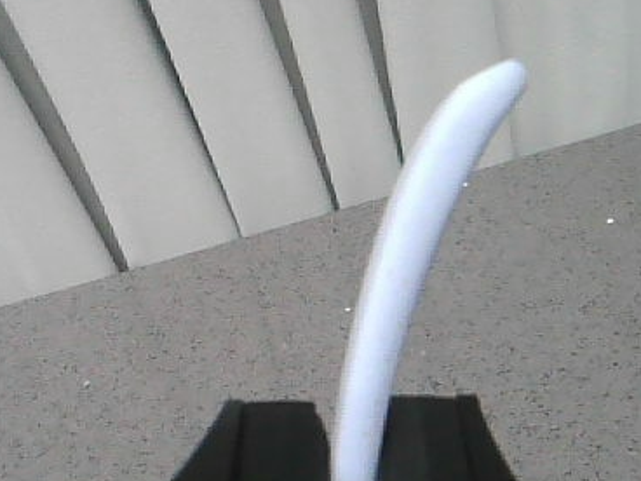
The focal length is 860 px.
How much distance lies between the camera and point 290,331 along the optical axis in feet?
1.967

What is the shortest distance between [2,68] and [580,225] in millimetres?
420

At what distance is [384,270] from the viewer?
112 mm

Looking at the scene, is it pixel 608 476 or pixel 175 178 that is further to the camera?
pixel 175 178

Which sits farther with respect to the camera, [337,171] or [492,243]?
[337,171]

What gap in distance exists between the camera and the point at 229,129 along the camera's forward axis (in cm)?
64.1

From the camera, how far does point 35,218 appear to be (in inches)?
26.28

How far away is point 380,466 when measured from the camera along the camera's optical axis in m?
0.102

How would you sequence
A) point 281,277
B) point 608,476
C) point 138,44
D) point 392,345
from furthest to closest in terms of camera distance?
1. point 281,277
2. point 138,44
3. point 608,476
4. point 392,345

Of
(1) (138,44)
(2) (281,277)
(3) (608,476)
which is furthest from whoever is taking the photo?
(2) (281,277)

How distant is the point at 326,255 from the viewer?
2.155ft

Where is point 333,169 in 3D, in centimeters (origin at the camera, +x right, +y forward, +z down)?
(1.1, 67.8, -5.6)

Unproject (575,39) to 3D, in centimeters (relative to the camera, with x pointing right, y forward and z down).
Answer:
(19.6, 66.0, -15.5)

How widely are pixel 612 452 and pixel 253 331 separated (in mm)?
256

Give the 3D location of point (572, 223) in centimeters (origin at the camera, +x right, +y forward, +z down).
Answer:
(18.2, 61.8, -1.2)

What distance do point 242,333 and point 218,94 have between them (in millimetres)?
171

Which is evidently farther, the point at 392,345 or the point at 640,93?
the point at 640,93

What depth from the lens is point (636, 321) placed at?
531mm

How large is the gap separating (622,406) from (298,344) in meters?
0.213

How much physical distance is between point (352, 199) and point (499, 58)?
159 millimetres

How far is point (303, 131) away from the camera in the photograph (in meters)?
0.654

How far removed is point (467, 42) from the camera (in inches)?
25.00

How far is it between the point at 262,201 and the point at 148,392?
0.181 m
